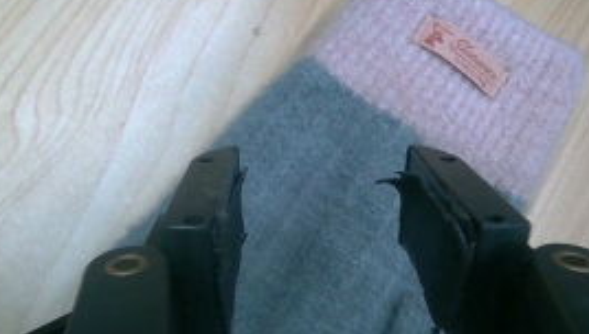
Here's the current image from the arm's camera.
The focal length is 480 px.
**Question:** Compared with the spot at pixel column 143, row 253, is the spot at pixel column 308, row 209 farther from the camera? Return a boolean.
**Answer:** True

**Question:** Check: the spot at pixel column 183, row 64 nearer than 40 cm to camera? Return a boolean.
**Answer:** True

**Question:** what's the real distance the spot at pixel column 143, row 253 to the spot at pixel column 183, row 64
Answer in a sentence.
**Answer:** The estimated distance from the spot at pixel column 183, row 64 to the spot at pixel column 143, row 253 is 11.9 cm.

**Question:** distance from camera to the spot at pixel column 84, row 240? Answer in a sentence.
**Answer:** The z-distance from the camera to the spot at pixel column 84, row 240 is 15.8 cm.

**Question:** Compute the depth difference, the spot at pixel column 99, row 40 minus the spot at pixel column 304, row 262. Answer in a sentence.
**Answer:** From the camera, the spot at pixel column 99, row 40 is more distant than the spot at pixel column 304, row 262 by 2.7 cm.

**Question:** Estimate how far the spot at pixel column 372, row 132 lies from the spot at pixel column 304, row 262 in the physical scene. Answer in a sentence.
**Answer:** The spot at pixel column 304, row 262 and the spot at pixel column 372, row 132 sit about 5.0 cm from each other.

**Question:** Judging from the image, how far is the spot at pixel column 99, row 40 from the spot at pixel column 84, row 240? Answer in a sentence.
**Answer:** Measured point to point, the spot at pixel column 99, row 40 and the spot at pixel column 84, row 240 are 7.5 cm apart.

